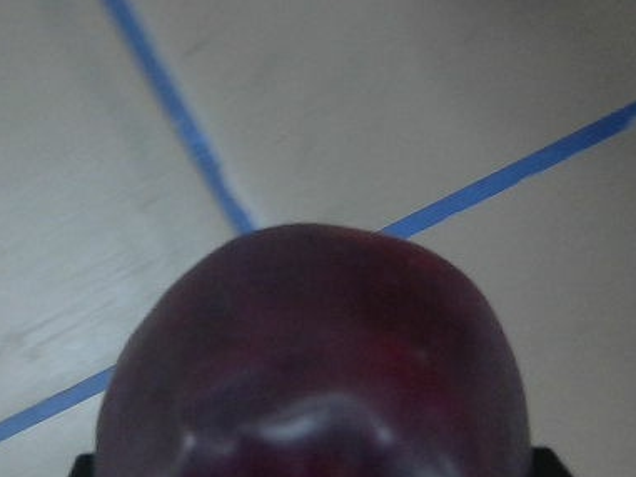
real distance the spot at pixel (344,112) to the spot at pixel (50,287):
159 millimeters
the spot at pixel (247,195) observed depth:
351 millimeters
the spot at pixel (50,287) camera depth:
359 millimeters
depth to the spot at pixel (333,112):
340 millimeters
farther target (the spot at pixel (399,414), the spot at pixel (292,55)):
The spot at pixel (292,55)
the spot at pixel (344,112) depth:
340 millimeters
